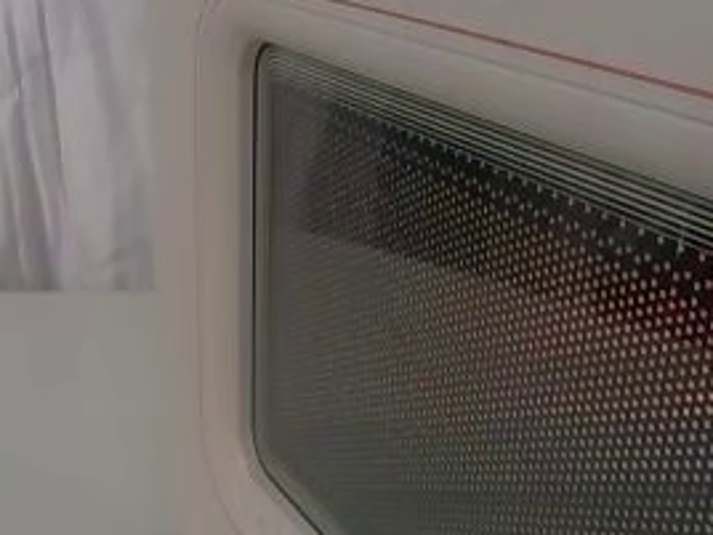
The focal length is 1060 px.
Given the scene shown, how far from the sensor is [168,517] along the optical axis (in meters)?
0.42

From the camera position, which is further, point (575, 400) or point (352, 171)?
point (352, 171)

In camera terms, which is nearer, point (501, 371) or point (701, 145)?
point (701, 145)

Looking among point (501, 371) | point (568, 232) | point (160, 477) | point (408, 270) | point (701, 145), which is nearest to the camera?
point (701, 145)

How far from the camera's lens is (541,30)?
17.3 cm

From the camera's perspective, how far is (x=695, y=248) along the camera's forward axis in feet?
0.55

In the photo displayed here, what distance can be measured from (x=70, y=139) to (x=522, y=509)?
514 mm

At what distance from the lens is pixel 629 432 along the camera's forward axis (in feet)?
0.60

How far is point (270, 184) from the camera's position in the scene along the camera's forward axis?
11.37 inches

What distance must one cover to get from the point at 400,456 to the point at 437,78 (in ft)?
0.32

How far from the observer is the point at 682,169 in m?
0.15

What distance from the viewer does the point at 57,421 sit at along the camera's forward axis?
0.49 meters

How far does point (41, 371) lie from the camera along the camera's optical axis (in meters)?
0.53

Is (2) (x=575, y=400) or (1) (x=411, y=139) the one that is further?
(1) (x=411, y=139)

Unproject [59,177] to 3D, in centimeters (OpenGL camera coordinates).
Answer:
(-18.8, 5.7, -66.8)

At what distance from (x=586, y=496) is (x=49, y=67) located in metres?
0.53

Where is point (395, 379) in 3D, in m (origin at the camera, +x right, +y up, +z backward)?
(0.009, -0.026, -0.248)

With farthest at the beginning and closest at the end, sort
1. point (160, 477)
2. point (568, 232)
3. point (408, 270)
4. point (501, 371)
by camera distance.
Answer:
point (160, 477)
point (408, 270)
point (501, 371)
point (568, 232)

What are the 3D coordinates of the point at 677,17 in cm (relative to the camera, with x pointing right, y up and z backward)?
(4.5, 3.5, -14.8)

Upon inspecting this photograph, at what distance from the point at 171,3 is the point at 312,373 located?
0.12m

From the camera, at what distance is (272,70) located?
273 mm
